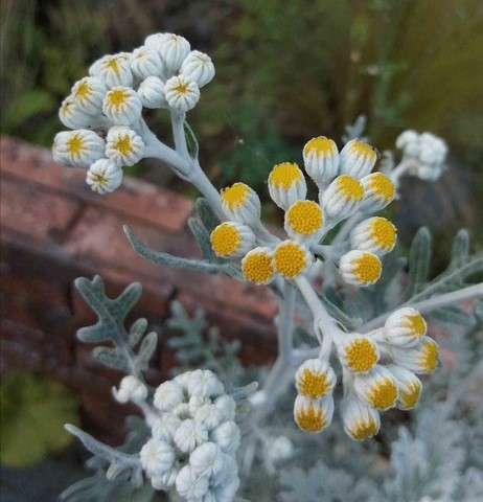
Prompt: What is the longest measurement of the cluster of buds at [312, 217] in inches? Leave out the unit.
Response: 1.2

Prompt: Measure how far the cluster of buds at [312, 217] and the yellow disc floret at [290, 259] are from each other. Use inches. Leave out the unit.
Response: 0.3

